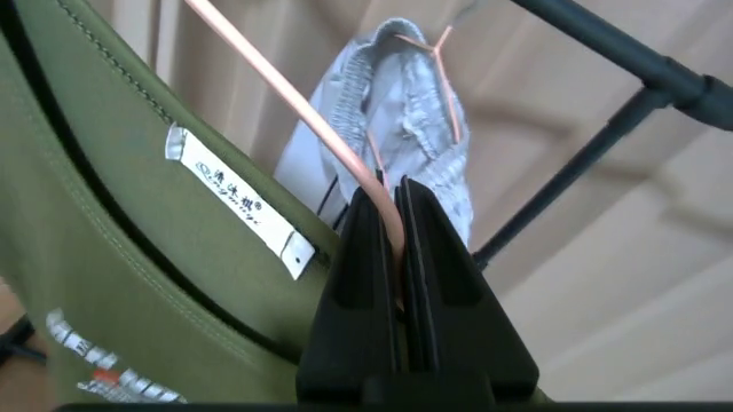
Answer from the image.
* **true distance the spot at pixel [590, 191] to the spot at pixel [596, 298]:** 32 centimetres.
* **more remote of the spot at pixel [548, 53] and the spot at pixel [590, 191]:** The spot at pixel [590, 191].
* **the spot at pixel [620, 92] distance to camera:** 50 centimetres.
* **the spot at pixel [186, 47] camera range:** 58 centimetres.
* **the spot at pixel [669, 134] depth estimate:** 54 centimetres.
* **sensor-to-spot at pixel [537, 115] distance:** 54 centimetres.
